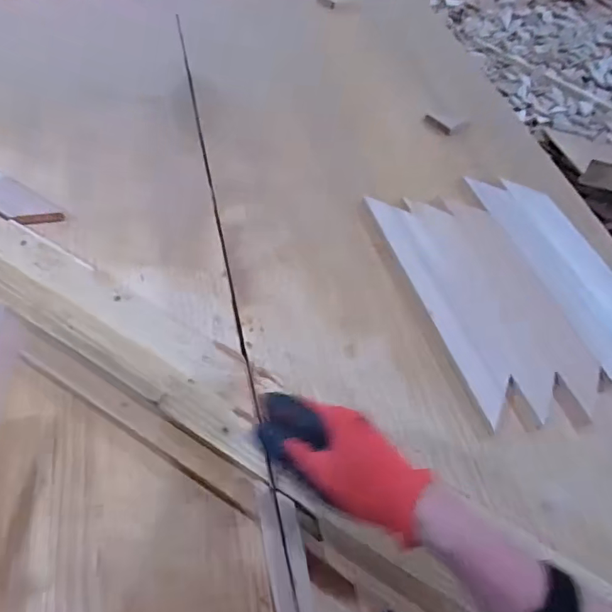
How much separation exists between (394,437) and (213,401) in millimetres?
211

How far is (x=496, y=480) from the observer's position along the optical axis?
20.64 inches

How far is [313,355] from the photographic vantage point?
606 mm

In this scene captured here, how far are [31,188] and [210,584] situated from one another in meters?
0.619

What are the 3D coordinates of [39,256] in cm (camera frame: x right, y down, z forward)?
(-35.7, -6.7, 63.3)

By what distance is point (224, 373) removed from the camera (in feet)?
1.805

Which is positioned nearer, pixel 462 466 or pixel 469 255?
pixel 462 466

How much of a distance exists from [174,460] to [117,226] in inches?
14.56

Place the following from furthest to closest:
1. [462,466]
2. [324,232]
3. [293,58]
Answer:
[293,58], [324,232], [462,466]

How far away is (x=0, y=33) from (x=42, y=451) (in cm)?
93.4

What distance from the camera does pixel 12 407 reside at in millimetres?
534

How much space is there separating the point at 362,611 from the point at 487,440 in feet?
0.744

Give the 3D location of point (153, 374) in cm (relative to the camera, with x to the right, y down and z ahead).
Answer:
(-16.8, 7.5, 52.1)

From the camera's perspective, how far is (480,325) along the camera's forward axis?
2.004ft

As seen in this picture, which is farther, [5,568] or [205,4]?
[205,4]

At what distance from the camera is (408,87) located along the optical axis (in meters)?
0.948

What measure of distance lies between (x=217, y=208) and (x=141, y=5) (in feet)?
2.162

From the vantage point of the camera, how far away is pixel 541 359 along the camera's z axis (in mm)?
593

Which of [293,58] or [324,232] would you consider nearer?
[324,232]

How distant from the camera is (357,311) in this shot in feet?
2.079

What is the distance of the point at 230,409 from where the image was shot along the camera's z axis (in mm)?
508

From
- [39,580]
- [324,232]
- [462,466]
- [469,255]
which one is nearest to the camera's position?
[39,580]

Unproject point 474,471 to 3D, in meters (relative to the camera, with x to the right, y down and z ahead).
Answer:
(0.188, 0.184, 0.527)
